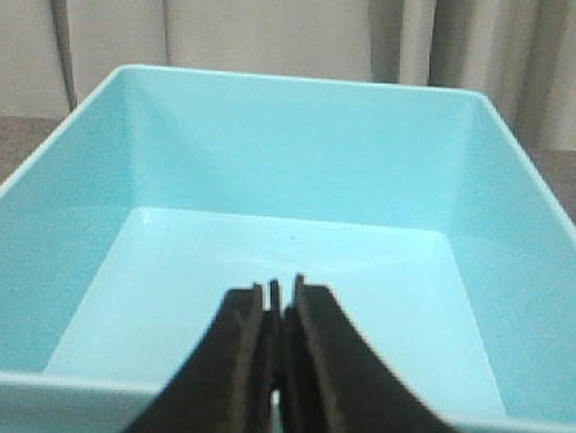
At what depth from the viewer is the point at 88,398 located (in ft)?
0.70

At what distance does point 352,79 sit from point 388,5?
0.07m

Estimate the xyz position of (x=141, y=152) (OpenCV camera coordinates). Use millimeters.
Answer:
(-100, -44, 515)

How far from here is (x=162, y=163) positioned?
520mm

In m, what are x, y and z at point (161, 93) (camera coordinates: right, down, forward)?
(-0.084, -0.082, 0.499)

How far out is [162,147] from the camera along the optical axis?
1.689 feet

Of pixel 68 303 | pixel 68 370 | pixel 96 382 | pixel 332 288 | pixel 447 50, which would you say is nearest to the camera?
pixel 96 382

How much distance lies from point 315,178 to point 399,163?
0.06 m

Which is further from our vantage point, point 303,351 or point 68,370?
point 68,370

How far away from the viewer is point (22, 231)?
1.090 ft

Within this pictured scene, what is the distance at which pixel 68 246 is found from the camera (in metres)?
0.40

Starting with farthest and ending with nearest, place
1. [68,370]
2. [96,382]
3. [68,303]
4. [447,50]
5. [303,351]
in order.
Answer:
1. [447,50]
2. [68,303]
3. [68,370]
4. [96,382]
5. [303,351]

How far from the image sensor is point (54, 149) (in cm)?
36.8

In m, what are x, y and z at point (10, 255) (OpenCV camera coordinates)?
(-0.117, 0.016, 0.320)

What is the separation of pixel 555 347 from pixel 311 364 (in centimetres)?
24.5

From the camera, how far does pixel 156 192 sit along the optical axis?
1.737 ft

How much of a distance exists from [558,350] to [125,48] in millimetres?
469

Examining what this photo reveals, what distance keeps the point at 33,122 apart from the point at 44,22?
90mm

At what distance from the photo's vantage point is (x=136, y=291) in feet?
1.44

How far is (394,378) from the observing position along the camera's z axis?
92 mm

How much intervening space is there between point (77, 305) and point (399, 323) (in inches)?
6.99

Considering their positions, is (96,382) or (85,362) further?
(85,362)

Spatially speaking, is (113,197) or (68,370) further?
(113,197)
